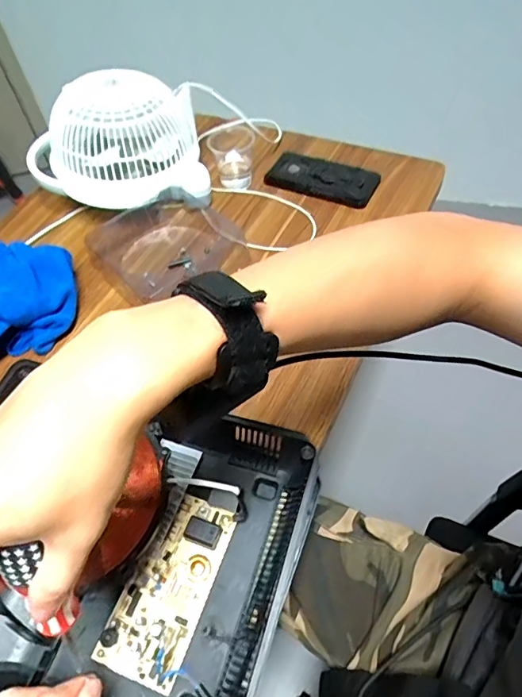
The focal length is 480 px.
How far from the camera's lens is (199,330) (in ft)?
0.757

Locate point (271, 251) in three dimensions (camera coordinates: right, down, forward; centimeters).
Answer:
(1.5, -13.9, 69.1)

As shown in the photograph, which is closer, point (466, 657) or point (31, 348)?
point (466, 657)

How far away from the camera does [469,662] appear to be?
0.472m

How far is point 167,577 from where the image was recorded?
16.38 inches

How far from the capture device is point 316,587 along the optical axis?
0.585m

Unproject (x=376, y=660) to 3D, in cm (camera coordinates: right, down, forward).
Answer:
(12.9, 35.0, 54.3)

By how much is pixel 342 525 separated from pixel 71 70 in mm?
1855

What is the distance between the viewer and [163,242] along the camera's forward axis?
71.9 centimetres

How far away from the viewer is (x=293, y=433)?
455mm

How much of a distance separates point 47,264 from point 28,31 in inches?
64.29

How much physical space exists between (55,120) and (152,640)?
2.318 ft

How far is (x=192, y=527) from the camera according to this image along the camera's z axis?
427 mm

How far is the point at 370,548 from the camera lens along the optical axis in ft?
1.903

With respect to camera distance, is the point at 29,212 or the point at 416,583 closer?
the point at 416,583

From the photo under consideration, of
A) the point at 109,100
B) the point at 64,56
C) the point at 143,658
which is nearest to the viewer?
the point at 143,658

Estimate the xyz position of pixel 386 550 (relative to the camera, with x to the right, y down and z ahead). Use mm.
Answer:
(148, 238, 570)

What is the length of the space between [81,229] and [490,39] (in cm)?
60.8

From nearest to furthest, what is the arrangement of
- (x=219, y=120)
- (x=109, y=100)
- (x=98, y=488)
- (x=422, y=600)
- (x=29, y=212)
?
1. (x=98, y=488)
2. (x=422, y=600)
3. (x=109, y=100)
4. (x=29, y=212)
5. (x=219, y=120)

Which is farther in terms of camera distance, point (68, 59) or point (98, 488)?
point (68, 59)

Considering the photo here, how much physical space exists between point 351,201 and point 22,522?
64.5 centimetres

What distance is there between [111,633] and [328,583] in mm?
280

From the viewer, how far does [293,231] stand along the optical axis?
2.382 feet
